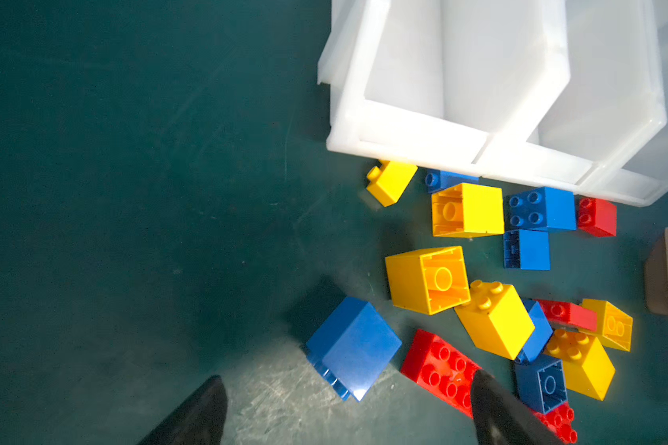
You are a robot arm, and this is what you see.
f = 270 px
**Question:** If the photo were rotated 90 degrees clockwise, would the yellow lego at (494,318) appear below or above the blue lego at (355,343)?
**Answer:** below

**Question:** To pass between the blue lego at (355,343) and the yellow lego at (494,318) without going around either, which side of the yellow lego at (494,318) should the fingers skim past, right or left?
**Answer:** left

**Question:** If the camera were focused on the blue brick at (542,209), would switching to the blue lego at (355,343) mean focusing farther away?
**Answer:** no

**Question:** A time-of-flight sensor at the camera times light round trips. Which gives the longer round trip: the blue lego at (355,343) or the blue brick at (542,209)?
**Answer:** the blue brick

